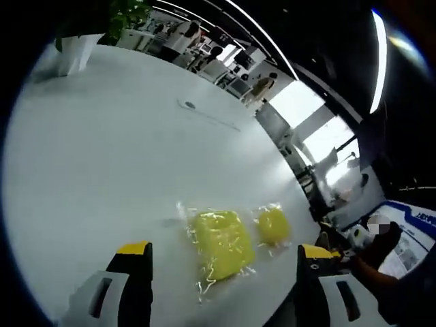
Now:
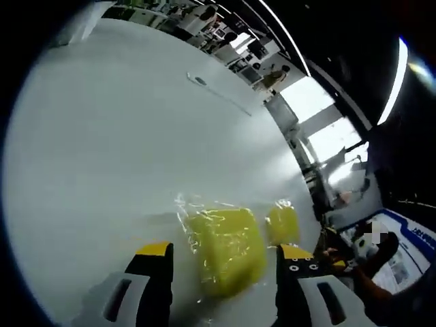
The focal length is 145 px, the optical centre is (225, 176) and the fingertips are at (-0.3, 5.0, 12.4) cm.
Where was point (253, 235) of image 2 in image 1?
[238, 230]
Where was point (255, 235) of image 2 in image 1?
[239, 230]
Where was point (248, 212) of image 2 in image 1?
[234, 213]
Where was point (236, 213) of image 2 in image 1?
[224, 215]
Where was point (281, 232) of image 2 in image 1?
[270, 231]
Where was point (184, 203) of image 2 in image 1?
[184, 208]
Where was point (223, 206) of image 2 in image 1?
[215, 211]
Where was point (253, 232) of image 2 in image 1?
[237, 228]
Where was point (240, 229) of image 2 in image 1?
[225, 226]
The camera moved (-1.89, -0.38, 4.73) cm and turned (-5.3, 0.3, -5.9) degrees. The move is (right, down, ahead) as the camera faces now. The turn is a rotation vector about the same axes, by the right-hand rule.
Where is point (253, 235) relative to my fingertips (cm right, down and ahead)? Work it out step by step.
Same point in image 1: (238, 230)
Lens distortion: too large to triangulate
Depth ≈ 15.2 cm
Right of the camera ≈ 3.3 cm
Down from the camera ≈ 6.7 cm
From the fingertips = (right, down, depth) - fingertips = (3.3, 6.7, 15.2) - (-0.3, 5.0, 12.4) = (3.6, 1.7, 2.8) cm
Between the fingers? no
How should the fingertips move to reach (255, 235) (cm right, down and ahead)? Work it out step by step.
Same point in image 1: (239, 230)
Lens distortion: too large to triangulate
Depth ≈ 15.3 cm
Right of the camera ≈ 3.4 cm
Down from the camera ≈ 6.8 cm
From the fingertips = (right, down, depth) - fingertips = (3.4, 6.8, 15.3) - (-0.3, 5.0, 12.4) = (3.7, 1.8, 2.9) cm
Between the fingers? no
